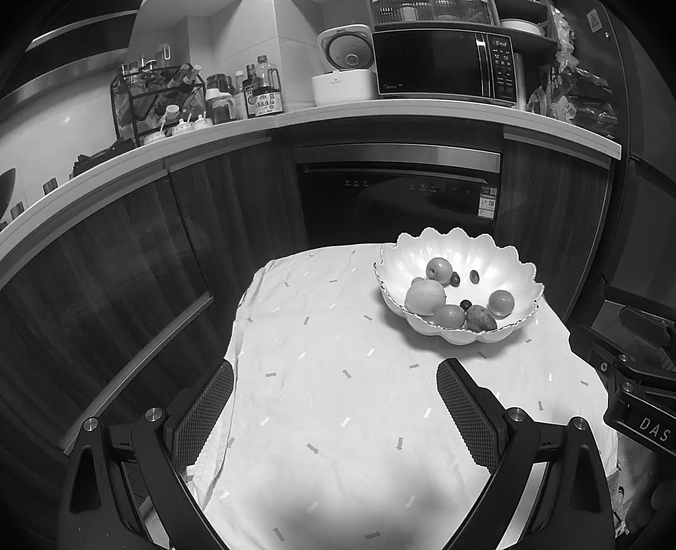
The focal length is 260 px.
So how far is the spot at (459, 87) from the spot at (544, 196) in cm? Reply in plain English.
Close to 39.8 centimetres.
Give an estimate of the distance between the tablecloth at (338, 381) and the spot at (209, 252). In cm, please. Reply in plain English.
46.7 centimetres or so.
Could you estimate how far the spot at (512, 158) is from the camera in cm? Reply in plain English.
Around 44.9 centimetres.
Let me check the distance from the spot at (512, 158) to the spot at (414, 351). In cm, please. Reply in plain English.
About 50.9 centimetres apart.
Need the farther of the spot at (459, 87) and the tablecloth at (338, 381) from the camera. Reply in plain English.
The spot at (459, 87) is more distant.
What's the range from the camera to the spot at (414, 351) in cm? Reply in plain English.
Depth: 34.2 centimetres.
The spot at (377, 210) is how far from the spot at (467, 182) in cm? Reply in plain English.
They're about 26.9 centimetres apart.
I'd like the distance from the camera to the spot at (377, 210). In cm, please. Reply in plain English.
Looks like 71.1 centimetres.
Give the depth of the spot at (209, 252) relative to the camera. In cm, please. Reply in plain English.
About 59.1 centimetres from the camera.
